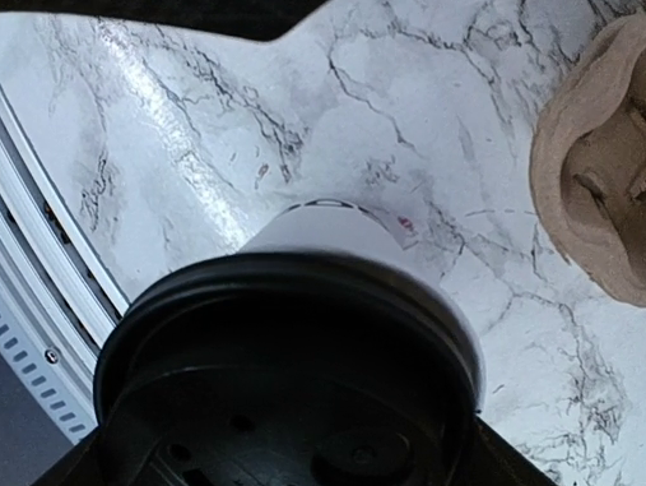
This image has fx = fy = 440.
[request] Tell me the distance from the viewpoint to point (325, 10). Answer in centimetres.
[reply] about 17.3 centimetres
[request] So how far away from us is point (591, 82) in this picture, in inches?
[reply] about 4.9 inches
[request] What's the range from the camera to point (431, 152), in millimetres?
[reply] about 190 millimetres
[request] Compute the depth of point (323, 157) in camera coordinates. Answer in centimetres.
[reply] about 19.3 centimetres
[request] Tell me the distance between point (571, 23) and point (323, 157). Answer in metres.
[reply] about 0.137 metres
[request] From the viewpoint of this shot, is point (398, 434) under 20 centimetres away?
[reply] yes
